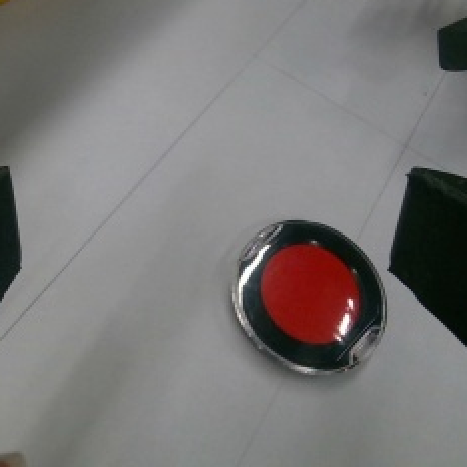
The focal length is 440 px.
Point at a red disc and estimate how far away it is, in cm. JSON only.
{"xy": [309, 287], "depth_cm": 17.2}
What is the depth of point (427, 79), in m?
0.251
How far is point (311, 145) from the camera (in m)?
0.216
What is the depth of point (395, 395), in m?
0.166
